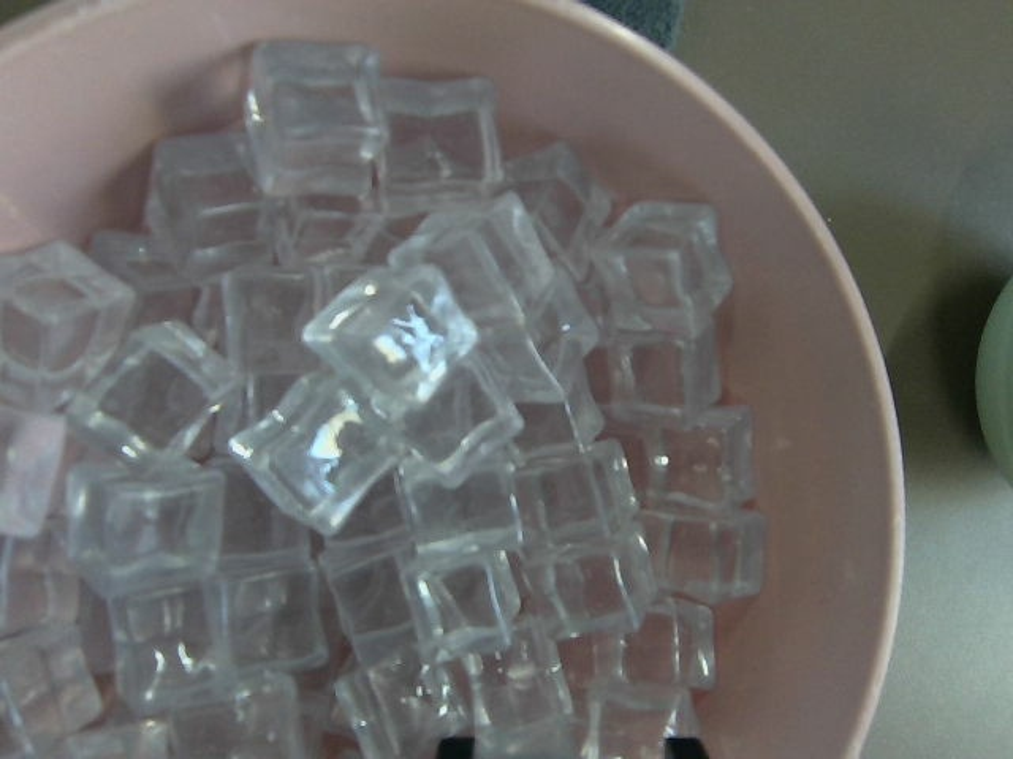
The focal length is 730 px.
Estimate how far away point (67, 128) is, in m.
0.12
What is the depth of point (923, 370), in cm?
28.0
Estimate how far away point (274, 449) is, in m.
0.14
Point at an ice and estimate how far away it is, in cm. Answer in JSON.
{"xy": [65, 309], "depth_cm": 13.2}
